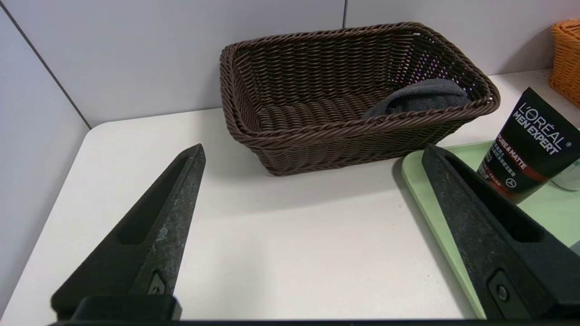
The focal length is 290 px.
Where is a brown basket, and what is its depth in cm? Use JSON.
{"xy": [305, 79], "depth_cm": 43.5}
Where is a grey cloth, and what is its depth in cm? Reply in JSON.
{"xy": [432, 94], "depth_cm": 32.8}
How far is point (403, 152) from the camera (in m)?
0.376
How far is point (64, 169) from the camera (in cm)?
39.7
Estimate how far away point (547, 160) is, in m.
0.245
